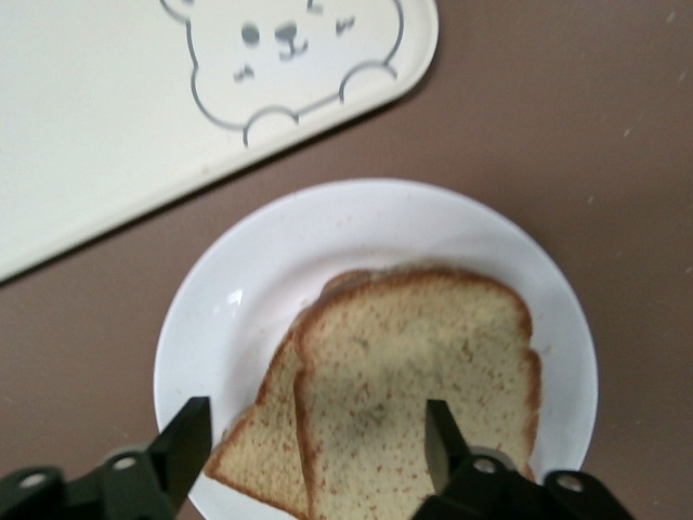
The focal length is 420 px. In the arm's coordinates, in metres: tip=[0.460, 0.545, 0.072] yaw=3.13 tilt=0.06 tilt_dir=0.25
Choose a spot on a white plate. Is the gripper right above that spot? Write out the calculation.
White plate: pixel (267, 265)
Going straight down, the gripper lands at: (326, 392)
Gap right in the image: about -0.033 m
Gap up in the image: about 0.052 m
Image right, in the arm's axes = (cos(yaw), sin(yaw)) = (cos(3.13), sin(3.13)) = (-1.000, 0.012)
Image up, in the arm's axes = (-sin(yaw), cos(yaw)) = (-0.012, -1.000)
Move = gap right * image right + gap up * image up = -0.033 * (-1.000, 0.012) + 0.052 * (-0.012, -1.000) = (0.032, -0.052) m
Goal = tip + move = (0.460, 0.545) + (0.032, -0.052) = (0.492, 0.493) m
Length of the move = sqrt(0.032^2 + (-0.052)^2) = 0.061 m
Lined up (within 0.02 m)? 0.061 >= 0.02, so no
